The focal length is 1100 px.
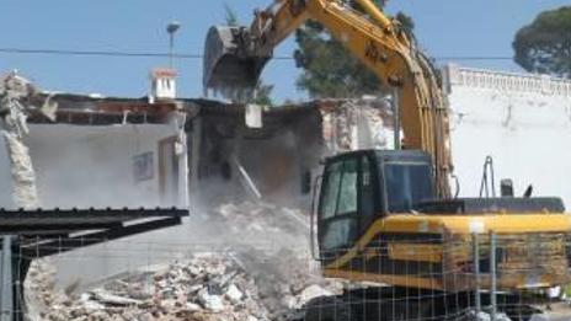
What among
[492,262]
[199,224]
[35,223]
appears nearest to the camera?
[492,262]

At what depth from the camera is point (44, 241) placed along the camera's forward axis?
14576 mm

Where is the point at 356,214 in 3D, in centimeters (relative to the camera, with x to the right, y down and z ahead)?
(97, 74, 1513)

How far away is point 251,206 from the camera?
23.1 meters

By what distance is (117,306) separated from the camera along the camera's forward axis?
755 inches

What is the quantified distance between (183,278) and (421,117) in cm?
582

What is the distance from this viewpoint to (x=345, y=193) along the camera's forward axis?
1551cm

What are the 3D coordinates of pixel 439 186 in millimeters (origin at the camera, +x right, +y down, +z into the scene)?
(2235, 372, 15874)

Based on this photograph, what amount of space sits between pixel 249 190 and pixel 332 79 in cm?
2803

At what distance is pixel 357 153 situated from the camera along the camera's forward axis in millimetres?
15250

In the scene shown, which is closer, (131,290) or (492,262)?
(492,262)

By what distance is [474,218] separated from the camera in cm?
1350

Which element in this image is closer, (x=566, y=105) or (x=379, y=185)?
(x=379, y=185)

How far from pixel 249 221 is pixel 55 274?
4.04 m

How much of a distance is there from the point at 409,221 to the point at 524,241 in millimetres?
1491

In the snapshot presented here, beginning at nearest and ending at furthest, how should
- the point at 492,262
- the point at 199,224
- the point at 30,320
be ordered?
the point at 492,262, the point at 30,320, the point at 199,224

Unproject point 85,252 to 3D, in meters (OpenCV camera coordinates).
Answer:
(-3.75, 1.74, 20.92)

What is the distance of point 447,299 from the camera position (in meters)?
14.3

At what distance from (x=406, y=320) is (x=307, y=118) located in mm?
9279

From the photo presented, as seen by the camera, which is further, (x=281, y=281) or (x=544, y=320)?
(x=281, y=281)

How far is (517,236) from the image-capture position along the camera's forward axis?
13.8m

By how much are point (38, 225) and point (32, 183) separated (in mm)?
7974

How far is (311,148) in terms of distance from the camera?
76.7 feet
